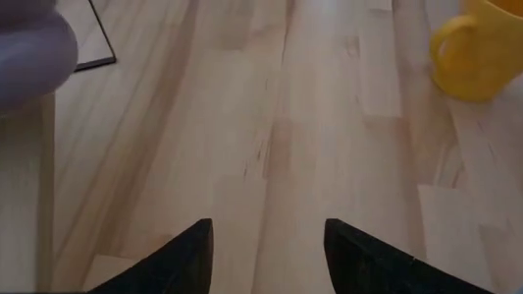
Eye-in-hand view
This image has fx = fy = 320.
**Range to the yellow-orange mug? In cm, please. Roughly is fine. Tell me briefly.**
It's roughly 28 centimetres from the lens.

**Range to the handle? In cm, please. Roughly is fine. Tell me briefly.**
It's roughly 28 centimetres from the lens.

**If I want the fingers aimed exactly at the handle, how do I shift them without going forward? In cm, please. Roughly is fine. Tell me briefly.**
Move the gripper 18 centimetres to the right and 9 centimetres up.

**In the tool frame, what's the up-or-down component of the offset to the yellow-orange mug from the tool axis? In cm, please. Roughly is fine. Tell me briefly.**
Nudge it 8 centimetres up.

